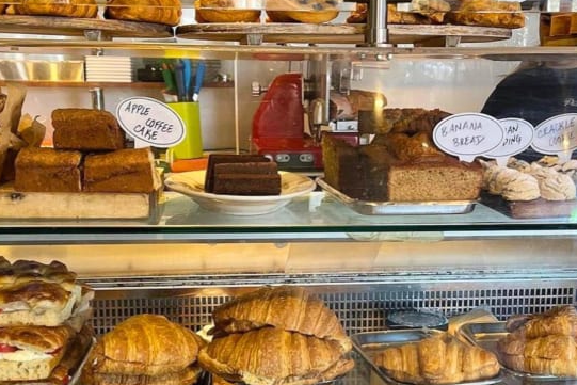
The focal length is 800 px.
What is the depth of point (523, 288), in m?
1.086
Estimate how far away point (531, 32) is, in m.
0.950
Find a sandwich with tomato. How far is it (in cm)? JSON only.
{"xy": [15, 294], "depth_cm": 90.7}
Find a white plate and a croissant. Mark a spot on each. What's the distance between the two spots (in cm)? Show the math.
White plate: at (237, 202), depth: about 89.5 cm
Croissant: at (275, 358), depth: about 88.9 cm
Gap across the image: about 17.9 cm
Depth gap = 89.5 - 88.9 = 0.6 cm
Distance = sqrt(gap across the image^2 + depth gap^2) = sqrt(17.9^2 + 0.6^2) = 17.9 cm
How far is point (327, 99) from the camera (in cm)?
101.9
